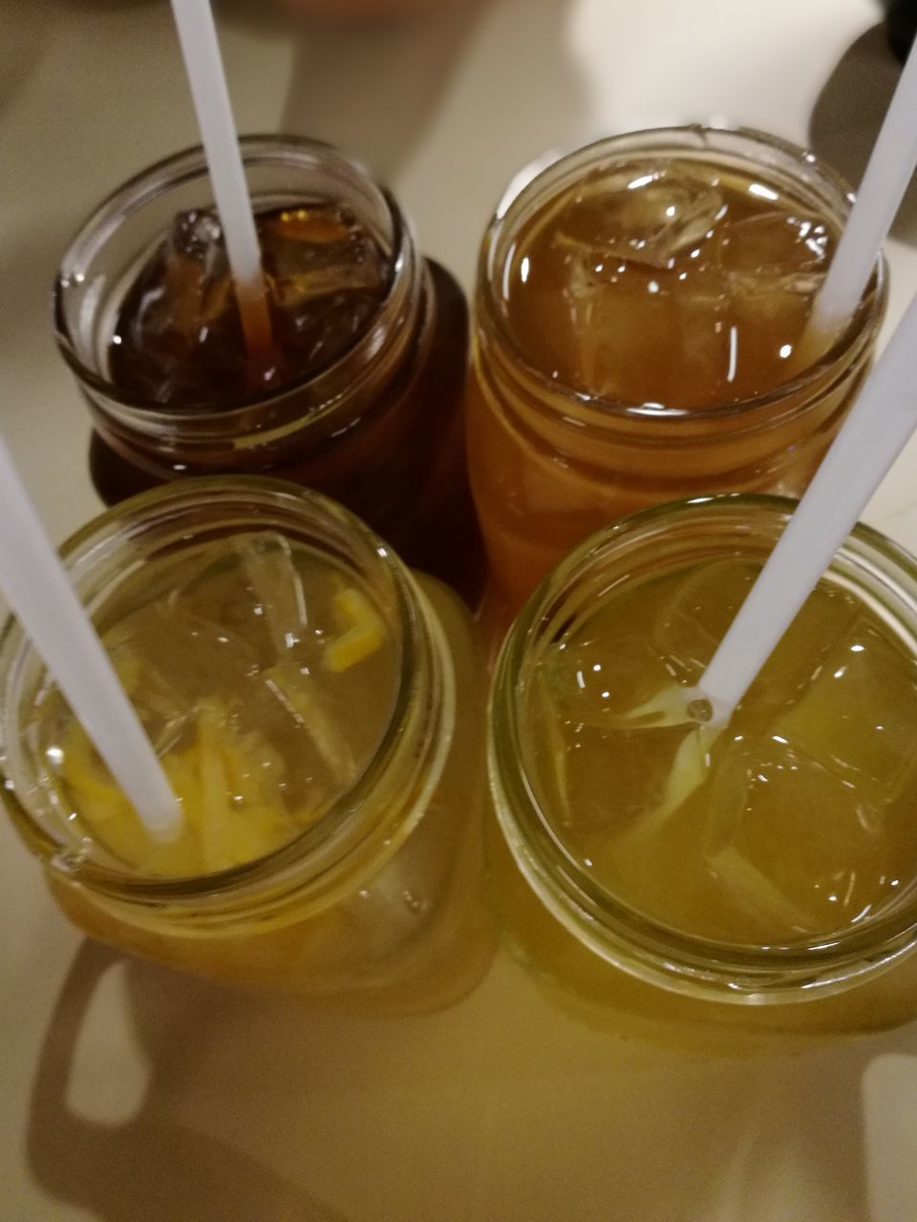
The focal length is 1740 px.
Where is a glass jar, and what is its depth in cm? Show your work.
Pixel: (623, 443)
Endpoints: (487, 549), (832, 171)
Size in the image = sqrt((832 - 487)**2 + (549 - 171)**2) = 512 px
Physical size ~ 8.7 cm
Depth = focal length * physical size / size in the image = 1740 * 8.7 / 512 = 29.6 cm
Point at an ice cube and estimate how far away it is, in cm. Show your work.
Pixel: (790, 841)
Endpoints: (724, 748), (848, 921)
Size in the image = sqrt((848 - 724)**2 + (921 - 748)**2) = 213 px
Physical size ~ 3.3 cm
Depth = focal length * physical size / size in the image = 1740 * 3.3 / 213 = 27.0 cm
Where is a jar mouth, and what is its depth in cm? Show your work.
Pixel: (684, 149)
Endpoints: (481, 256), (882, 256)
Size in the image = 882 - 481 = 401 px
Physical size ~ 7.2 cm
Depth = focal length * physical size / size in the image = 1740 * 7.2 / 401 = 31.2 cm
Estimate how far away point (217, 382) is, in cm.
32.3
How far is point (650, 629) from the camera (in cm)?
28.9
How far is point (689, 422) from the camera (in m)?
0.28
